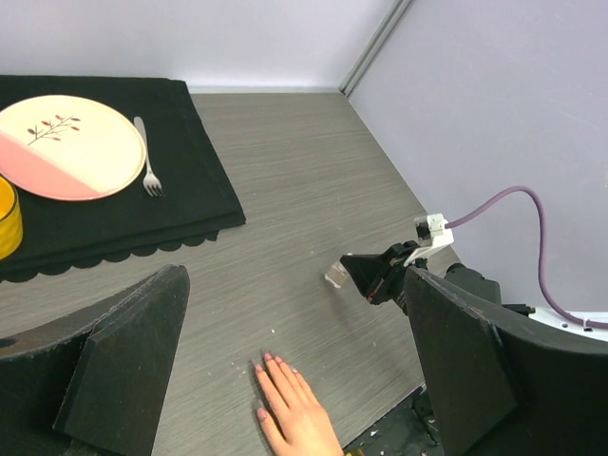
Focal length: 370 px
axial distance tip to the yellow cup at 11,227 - 7.7 in
